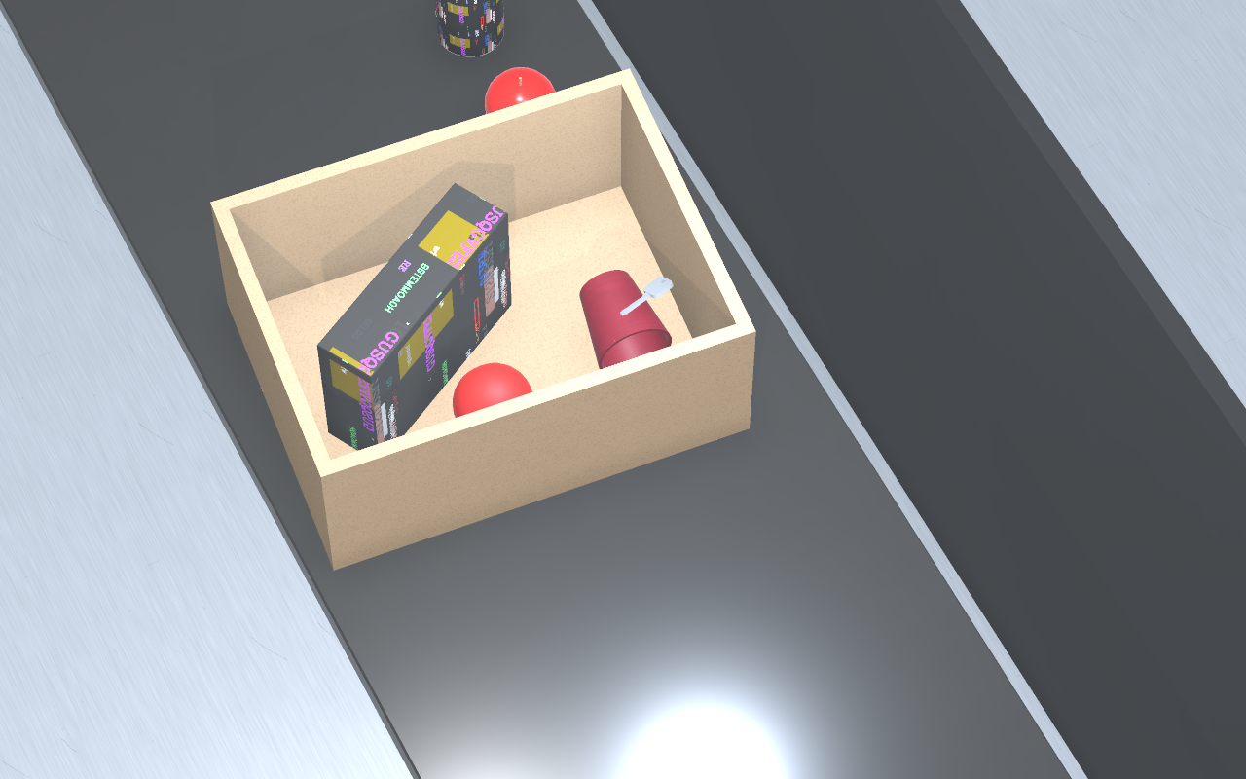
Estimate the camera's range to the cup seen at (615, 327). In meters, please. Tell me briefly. The depth is 3.33 meters.
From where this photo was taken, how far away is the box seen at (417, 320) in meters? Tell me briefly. Somewhere near 3.23 meters.
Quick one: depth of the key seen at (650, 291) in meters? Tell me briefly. About 3.34 meters.
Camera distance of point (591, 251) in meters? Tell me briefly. Maybe 3.45 meters.
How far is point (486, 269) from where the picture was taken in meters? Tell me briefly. I'd estimate 3.31 meters.
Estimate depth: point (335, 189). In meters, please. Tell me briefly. The camera is 3.31 meters from point (335, 189).
